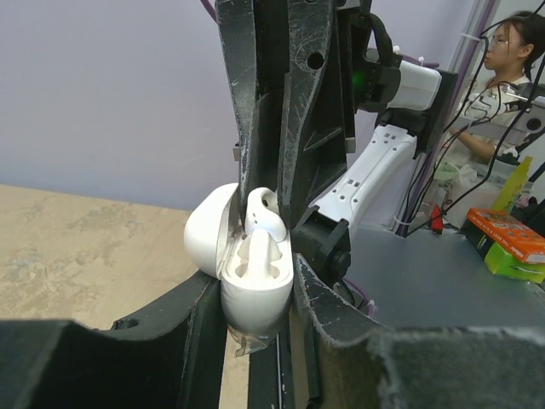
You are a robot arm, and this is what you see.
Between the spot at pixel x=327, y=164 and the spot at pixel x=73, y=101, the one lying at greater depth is the spot at pixel x=73, y=101.
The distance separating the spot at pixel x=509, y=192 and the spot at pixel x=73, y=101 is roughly 38.8 in.
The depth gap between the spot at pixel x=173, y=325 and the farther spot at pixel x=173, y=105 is 22.5 in.
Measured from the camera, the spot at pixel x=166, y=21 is 22.7 in away.
